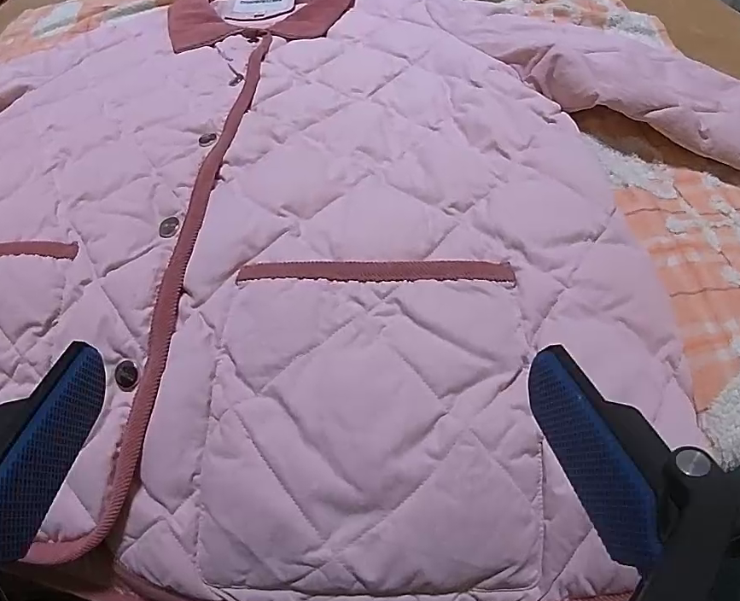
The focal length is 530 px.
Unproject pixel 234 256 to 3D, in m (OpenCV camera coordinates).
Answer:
(-0.074, -0.023, 0.279)

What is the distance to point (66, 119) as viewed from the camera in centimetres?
39.4

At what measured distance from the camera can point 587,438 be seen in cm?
9.2

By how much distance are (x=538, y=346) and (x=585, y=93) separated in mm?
235

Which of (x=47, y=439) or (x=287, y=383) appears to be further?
(x=287, y=383)

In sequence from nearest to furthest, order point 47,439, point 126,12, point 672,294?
point 47,439
point 672,294
point 126,12

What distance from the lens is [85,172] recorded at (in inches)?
13.08

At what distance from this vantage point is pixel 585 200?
11.61 inches

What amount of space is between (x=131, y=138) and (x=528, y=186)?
297 mm

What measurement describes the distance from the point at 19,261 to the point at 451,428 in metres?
0.260

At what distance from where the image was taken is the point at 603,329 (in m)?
0.241

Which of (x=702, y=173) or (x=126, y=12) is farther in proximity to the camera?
(x=126, y=12)

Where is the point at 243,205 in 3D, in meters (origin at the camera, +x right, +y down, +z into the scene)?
(-0.076, -0.057, 0.307)

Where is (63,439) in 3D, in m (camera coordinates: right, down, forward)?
(-0.059, 0.030, 0.089)

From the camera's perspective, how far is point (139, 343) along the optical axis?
0.250 m

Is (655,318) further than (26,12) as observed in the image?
No

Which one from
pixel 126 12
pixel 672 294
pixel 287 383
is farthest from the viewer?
pixel 126 12

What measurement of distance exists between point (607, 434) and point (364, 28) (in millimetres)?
502

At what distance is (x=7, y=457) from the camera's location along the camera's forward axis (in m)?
0.070

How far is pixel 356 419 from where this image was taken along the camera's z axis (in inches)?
8.66

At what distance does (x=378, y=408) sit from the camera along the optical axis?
0.223 m

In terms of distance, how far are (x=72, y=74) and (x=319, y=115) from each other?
307 mm

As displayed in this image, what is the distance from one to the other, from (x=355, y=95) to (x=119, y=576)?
0.374m
